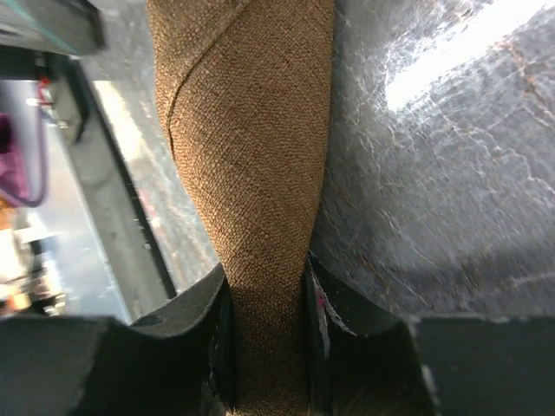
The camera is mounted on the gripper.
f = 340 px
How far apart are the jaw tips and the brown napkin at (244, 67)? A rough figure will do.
The brown napkin at (244, 67) is 8 cm away.
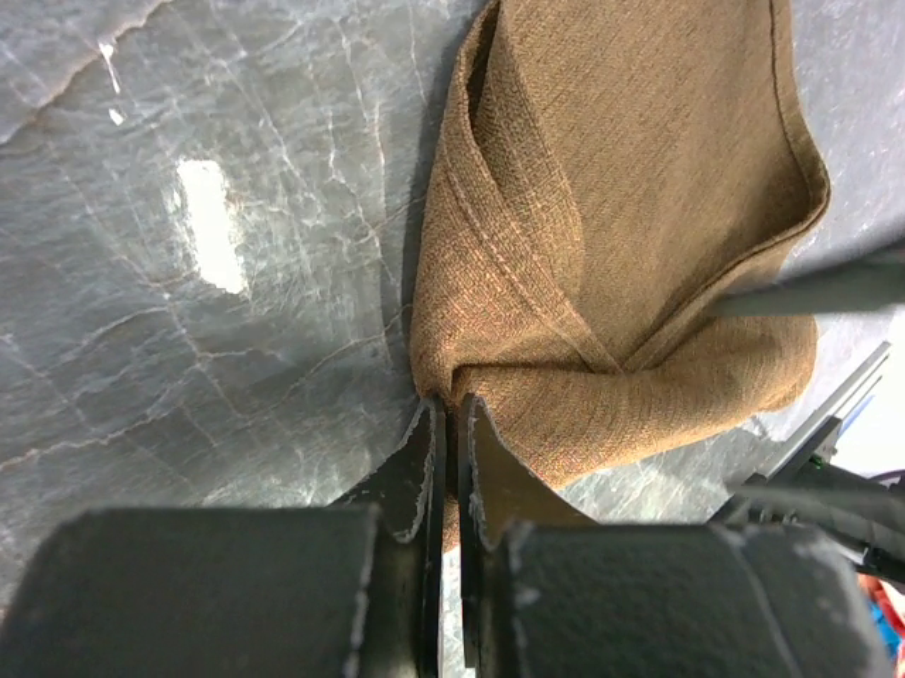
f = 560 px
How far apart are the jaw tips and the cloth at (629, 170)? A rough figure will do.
The cloth at (629, 170) is 10 cm away.
